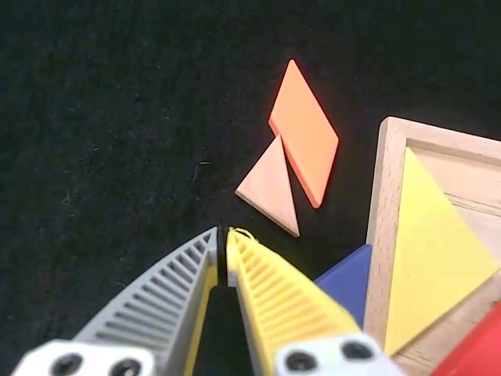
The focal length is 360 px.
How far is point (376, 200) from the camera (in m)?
0.165
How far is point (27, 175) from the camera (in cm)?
16.0
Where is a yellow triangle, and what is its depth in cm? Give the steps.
Location: (427, 251)
Endpoints: (395, 250), (494, 261)
Span in the image = sqrt((494 - 395)**2 + (261 - 250)**2) = 100 px
Actual span ~ 4.6 cm
Distance = focal length * actual span / span in the image = 360 * 4.6 / 100 = 16.6 cm
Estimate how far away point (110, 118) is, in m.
0.170
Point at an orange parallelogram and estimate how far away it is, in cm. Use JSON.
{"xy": [306, 133], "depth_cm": 16.9}
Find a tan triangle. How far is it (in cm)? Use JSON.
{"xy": [270, 188], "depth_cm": 16.0}
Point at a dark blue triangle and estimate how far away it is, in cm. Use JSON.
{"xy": [347, 278], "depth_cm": 15.2}
